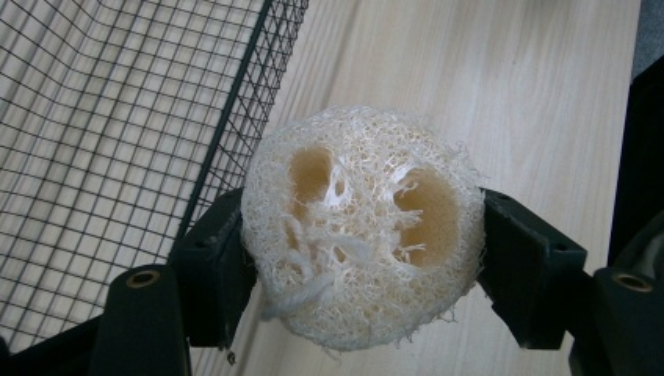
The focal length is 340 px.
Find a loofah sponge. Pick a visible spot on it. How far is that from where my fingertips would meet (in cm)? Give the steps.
Where the fingertips would meet: pixel (361, 210), depth ≈ 11.4 cm
Loofah sponge: pixel (362, 199), depth ≈ 8.1 cm
Ahead = object depth - fingertip depth = 8.1 - 11.4 = -3.3 cm
Right of the fingertips ≈ -0.2 cm
Down from the fingertips ≈ -0.5 cm
Straight-line distance = √(ahead² + right² + down²) = √((-3.3)² + (-0.2)² + (-0.5)²) = 3.3 cm
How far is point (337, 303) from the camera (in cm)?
7.5
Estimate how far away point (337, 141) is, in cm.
8.3
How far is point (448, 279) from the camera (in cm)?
7.9
